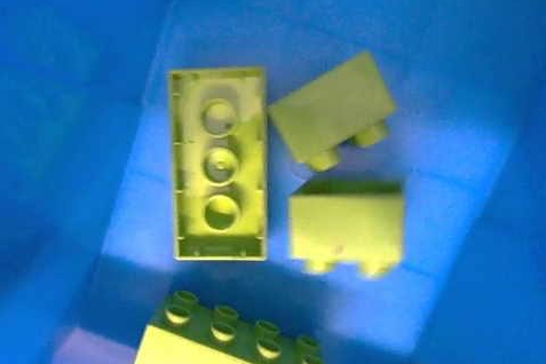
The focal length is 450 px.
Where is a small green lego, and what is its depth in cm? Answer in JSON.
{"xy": [345, 105], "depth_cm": 12.8}
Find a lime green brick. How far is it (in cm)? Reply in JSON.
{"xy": [232, 363], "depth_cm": 14.3}
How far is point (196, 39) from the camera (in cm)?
15.7
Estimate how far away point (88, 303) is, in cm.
17.8
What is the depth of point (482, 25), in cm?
14.7
